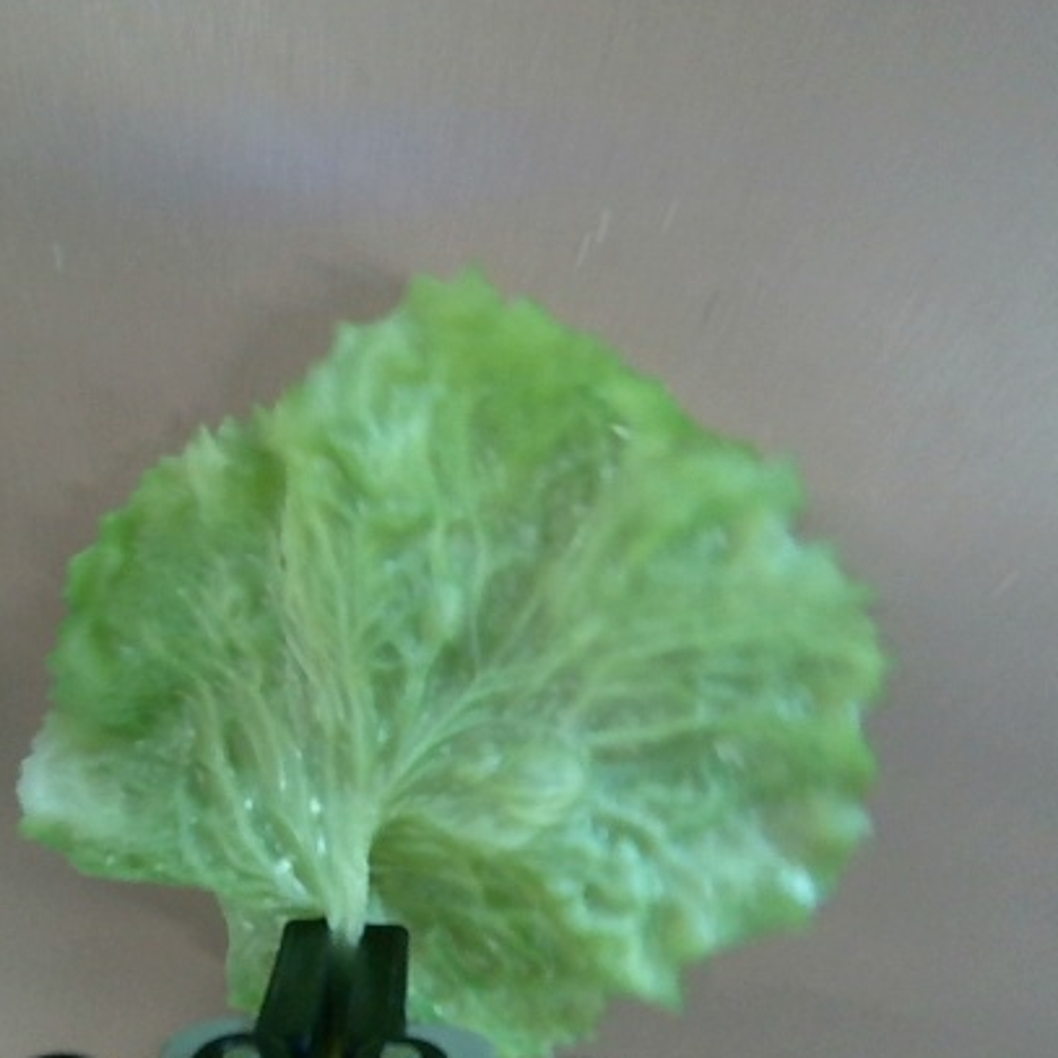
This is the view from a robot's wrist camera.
the green lettuce leaf @ (466, 648) est. width: 11.5 centimetres
